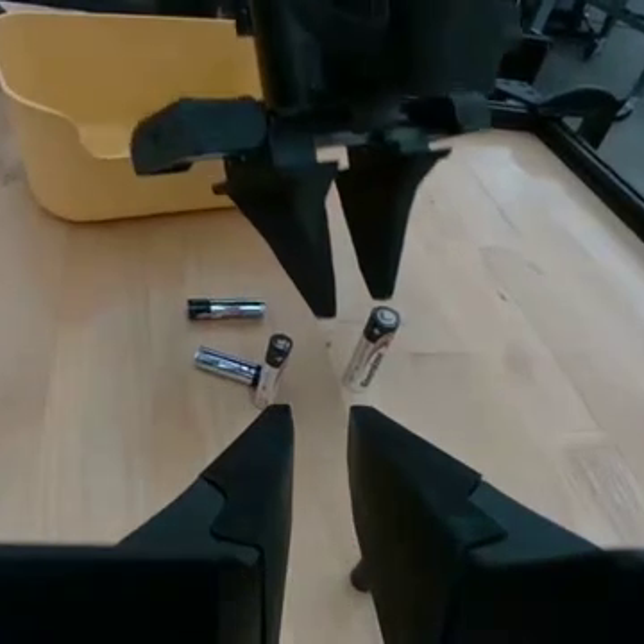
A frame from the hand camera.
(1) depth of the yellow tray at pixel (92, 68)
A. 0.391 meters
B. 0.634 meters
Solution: A.
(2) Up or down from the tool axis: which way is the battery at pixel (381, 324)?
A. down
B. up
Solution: A.
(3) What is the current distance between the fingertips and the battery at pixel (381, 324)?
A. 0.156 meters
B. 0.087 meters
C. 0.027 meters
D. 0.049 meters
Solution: A.
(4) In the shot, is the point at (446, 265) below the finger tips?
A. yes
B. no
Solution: B.
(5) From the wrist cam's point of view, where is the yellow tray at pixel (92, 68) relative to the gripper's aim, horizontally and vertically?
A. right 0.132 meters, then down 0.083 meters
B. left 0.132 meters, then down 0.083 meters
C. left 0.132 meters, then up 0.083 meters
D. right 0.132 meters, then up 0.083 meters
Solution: C.
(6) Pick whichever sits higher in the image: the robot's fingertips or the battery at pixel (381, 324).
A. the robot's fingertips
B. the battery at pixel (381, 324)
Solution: B.
